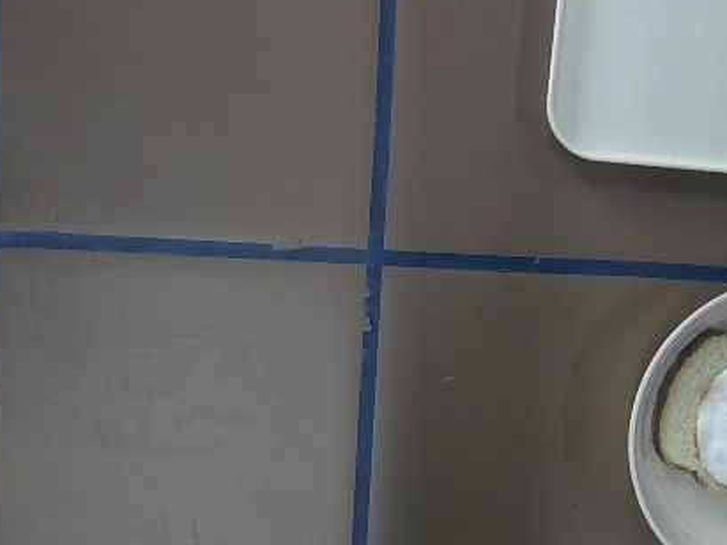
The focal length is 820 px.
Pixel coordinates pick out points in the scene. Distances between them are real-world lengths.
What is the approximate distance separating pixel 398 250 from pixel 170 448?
7.55 inches

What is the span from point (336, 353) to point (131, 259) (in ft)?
0.46

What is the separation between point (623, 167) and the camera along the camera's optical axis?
0.51 meters

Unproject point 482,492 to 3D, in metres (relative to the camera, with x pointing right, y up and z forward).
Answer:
(0.076, -0.141, 0.517)

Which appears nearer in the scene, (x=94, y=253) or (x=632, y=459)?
(x=632, y=459)

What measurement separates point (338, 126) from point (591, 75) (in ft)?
0.52

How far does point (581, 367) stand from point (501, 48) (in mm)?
205

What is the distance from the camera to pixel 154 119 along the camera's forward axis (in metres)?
0.51

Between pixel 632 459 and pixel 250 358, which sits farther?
pixel 250 358

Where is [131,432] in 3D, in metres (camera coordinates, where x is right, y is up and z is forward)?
(-0.147, -0.102, 0.517)

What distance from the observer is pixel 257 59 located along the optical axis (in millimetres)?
513

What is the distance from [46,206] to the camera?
20.26 inches

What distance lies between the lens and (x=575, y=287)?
1.688 feet

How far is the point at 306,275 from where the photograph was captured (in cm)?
51.5

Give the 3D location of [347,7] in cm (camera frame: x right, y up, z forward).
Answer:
(-1.0, 16.2, 51.2)

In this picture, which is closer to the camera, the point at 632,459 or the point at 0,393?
the point at 632,459

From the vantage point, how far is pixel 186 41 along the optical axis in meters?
0.51

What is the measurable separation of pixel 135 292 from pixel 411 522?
22.8cm

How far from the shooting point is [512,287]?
515mm

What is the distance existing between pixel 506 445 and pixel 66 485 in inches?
11.10

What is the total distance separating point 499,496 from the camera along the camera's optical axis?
0.52 metres
